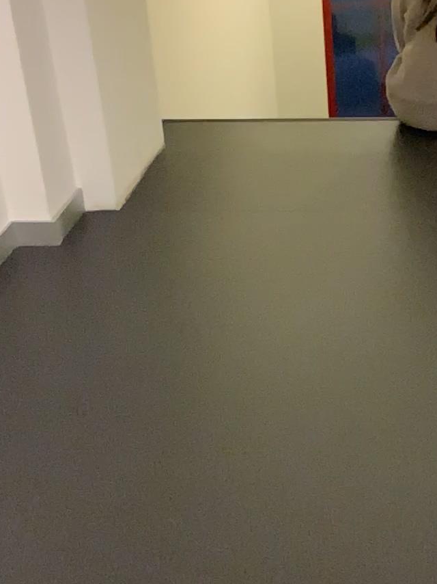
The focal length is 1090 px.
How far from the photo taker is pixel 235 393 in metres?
2.51

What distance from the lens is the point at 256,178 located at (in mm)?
3647

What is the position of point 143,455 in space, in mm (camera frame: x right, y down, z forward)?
(-156, 342, 2344)

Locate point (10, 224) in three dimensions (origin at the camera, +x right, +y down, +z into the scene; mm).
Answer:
(-615, -201, 3286)

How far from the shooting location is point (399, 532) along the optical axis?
204cm

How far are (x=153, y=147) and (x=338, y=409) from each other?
68.1 inches

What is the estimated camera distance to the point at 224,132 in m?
4.10

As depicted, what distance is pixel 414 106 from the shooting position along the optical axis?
384 cm

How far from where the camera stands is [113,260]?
3172 mm

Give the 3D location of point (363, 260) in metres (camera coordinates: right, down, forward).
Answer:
(0.41, -0.09, 3.03)

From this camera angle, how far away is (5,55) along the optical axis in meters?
3.05

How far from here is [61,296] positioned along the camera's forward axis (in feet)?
9.86

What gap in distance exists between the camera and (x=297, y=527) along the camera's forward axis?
2085 mm
